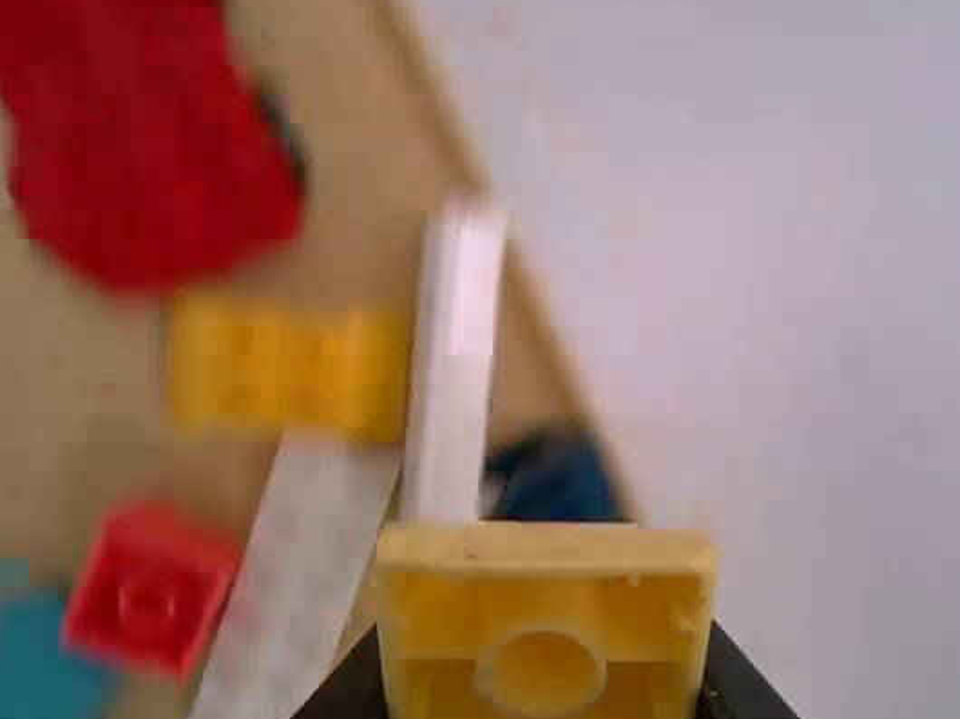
1. Copying the photo's arrangement of the large yellow studded block @ (544, 647) and the red block @ (149, 596) onto a shelf, which side would the red block @ (149, 596) occupy, left or right?
1) left 2) right
1)
2. If a tracker's offset is estimated x minus true x (rightward positive), and it put the estimate on the red block @ (149, 596) when the truth was the large yellow studded block @ (544, 647), is the offset negative or positive?
1) negative 2) positive
1)
